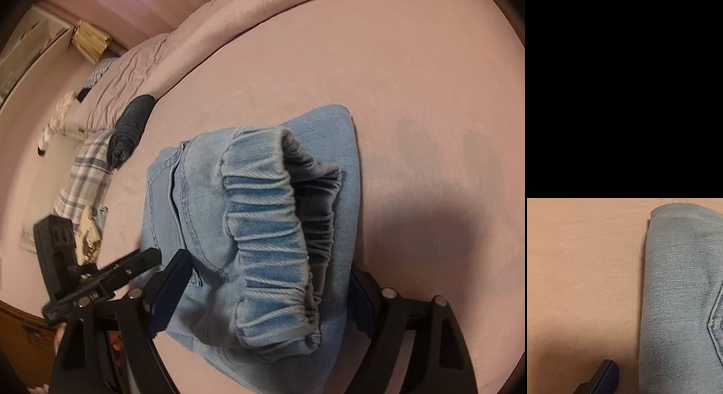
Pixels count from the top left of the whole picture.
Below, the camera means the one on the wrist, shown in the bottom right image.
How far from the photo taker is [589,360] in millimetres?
113

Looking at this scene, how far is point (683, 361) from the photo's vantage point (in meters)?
0.106

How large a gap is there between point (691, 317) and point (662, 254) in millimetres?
49

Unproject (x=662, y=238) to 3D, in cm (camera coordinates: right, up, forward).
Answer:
(2.6, 4.2, 14.7)

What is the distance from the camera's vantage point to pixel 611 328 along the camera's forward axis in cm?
12.4

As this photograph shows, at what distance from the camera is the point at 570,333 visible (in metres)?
0.119

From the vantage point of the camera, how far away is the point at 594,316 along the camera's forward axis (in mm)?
126

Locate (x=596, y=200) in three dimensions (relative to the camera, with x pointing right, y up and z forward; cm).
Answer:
(-3.1, 8.9, 18.2)

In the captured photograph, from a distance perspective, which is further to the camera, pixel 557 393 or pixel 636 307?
pixel 636 307

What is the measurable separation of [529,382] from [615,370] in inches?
2.00

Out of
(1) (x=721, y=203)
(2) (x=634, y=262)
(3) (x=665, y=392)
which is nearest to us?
(3) (x=665, y=392)

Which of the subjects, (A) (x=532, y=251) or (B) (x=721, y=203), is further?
(B) (x=721, y=203)

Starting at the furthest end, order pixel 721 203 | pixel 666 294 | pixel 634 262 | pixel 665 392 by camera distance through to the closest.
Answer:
pixel 721 203, pixel 634 262, pixel 666 294, pixel 665 392

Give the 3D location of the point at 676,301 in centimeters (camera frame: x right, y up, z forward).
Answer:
(3.1, -0.4, 12.3)

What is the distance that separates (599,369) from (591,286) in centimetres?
5.5

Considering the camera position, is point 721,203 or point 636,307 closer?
point 636,307

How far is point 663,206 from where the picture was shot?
0.579ft

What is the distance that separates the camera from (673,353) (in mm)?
109

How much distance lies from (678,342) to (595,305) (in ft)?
0.181

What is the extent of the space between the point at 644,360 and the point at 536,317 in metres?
0.071

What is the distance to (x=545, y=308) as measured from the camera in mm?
125

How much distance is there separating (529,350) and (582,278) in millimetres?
57

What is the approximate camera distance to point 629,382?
11.0 cm
